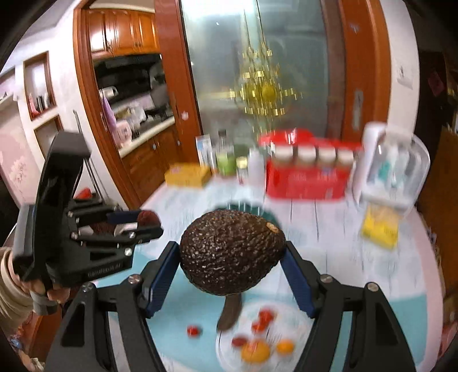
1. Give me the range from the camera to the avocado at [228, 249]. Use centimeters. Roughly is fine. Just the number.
10
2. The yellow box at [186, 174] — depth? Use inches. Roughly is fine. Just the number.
27
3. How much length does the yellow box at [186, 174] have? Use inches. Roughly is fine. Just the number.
8
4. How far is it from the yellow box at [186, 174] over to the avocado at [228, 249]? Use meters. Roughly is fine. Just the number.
0.64
